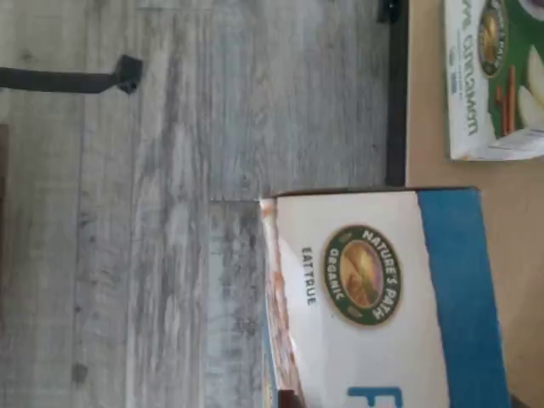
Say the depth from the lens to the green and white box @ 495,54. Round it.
roughly 31 cm
